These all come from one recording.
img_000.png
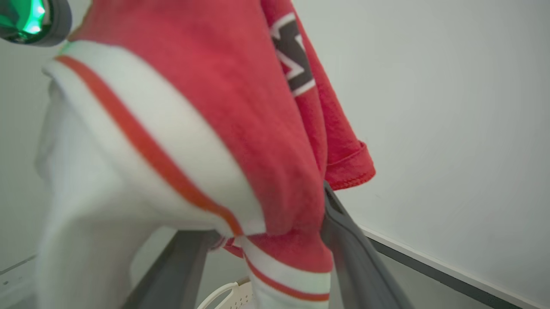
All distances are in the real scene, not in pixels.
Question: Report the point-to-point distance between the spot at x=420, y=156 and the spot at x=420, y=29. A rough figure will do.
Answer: I'd say 28 cm.

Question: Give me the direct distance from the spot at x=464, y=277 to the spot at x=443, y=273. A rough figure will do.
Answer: It comes to 5 cm.

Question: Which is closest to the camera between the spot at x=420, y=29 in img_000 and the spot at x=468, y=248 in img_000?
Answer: Pretty sure it's the spot at x=420, y=29 in img_000.

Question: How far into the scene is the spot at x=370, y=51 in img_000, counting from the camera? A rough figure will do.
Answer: It's roughly 49 cm from the lens.

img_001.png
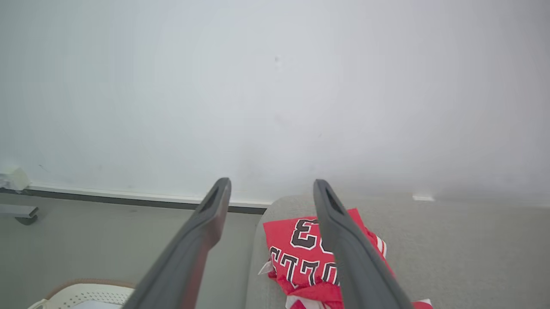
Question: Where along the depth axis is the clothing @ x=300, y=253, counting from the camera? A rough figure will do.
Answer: Approximately 31 cm.

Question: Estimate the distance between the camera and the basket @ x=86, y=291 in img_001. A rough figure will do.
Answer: Around 51 cm.

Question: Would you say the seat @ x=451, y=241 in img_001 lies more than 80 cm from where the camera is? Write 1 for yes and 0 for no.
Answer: 0

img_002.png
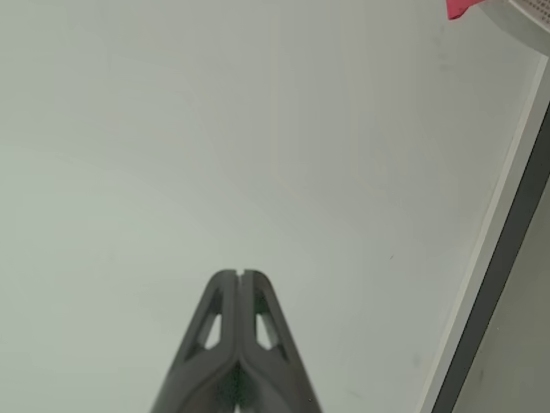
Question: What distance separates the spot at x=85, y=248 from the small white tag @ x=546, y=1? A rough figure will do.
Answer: I get 61 cm.

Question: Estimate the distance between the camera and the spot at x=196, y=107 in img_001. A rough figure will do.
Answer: It's roughly 60 cm from the lens.

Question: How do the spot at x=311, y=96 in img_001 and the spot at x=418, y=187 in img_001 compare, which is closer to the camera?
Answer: The spot at x=311, y=96 in img_001 sits closer.

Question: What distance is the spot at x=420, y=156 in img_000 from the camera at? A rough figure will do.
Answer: 51 cm.

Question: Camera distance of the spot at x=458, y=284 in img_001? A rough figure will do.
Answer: Looks like 31 cm.

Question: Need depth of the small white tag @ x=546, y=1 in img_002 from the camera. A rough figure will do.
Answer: It's 20 cm away.

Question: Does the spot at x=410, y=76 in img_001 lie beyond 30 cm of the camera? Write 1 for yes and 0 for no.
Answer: 1

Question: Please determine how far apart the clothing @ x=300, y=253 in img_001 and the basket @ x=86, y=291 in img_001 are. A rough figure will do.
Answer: They're about 58 cm apart.

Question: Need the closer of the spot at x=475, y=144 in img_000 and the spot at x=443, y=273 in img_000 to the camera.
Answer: The spot at x=475, y=144 in img_000 is closer.

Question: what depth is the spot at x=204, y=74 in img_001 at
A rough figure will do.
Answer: Estimated at 54 cm.

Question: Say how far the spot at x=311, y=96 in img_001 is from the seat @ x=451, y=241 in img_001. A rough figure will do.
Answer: approx 45 cm

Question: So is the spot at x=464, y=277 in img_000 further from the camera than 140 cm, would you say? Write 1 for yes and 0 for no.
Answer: 0

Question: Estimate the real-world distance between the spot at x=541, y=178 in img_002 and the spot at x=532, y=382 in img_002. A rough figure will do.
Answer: Somewhere around 29 cm.

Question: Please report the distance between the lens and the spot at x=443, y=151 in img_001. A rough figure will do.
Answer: The spot at x=443, y=151 in img_001 sits about 65 cm away.

